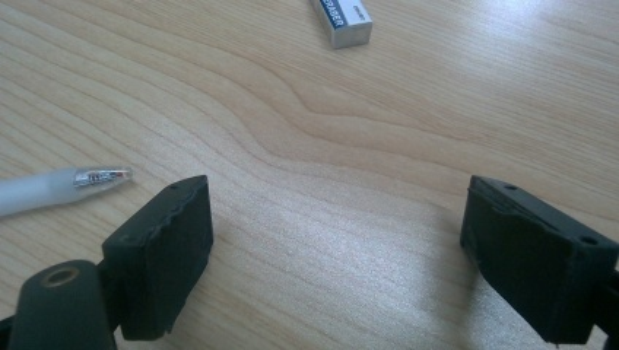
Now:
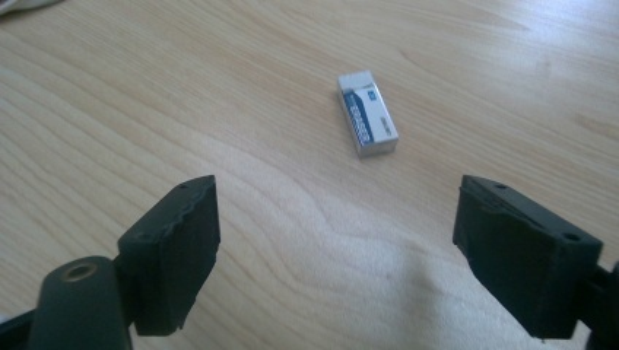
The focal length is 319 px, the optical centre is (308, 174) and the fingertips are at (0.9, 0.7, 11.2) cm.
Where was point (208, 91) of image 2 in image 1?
out of view
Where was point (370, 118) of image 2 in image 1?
[343, 7]
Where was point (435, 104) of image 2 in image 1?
[407, 5]
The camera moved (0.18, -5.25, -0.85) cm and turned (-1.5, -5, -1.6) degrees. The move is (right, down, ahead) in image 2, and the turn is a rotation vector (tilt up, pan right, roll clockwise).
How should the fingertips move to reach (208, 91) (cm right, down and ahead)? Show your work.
Match in image 1: out of view, so can't triangulate
Depth by eye: about 17.6 cm
Right of the camera = (x - centre x) * depth / focal length = (208 - 308) * 17.6 / 319 = -5.5 cm
Down from the camera = (y - centre y) * depth / focal length = (91 - 174) * 17.6 / 319 = -4.6 cm
From the fingertips = (right, down, depth) - fingertips = (-5.5, -4.6, 17.6) - (0.9, 0.7, 11.2) = (-6.4, -5.3, 6.4) cm
Between the fingers? no
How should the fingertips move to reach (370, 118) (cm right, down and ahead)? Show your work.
Match in image 1: (343, 7)
Lens distortion: small
Without the rotation = (343, 7) rotated by (1.5, 5, 1.6) degrees = (377, -5)
Shift in y = -5 - 118 = -123 px
Pixels from centre = -5 - 174 = -179 px
Depth = (focal length * move down - pixels from centre * move ahead) / shift = (319 * (-5.25) - (-179) * (-0.85)) / (-123) = (-1674.75 - 152.15) / (-123) = -1826.9 / (-123) = 14.9 cm
Right of the camera = (x - centre x) * depth / focal length = (370 - 308) * 14.9 / 319 = 2.9 cm
Down from the camera = (y - centre y) * depth / focal length = (118 - 174) * 14.9 / 319 = -2.6 cm
From the fingertips = (right, down, depth) - fingertips = (2.9, -2.6, 14.9) - (0.9, 0.7, 11.2) = (2.0, -3.3, 3.7) cm
Between the fingers? no
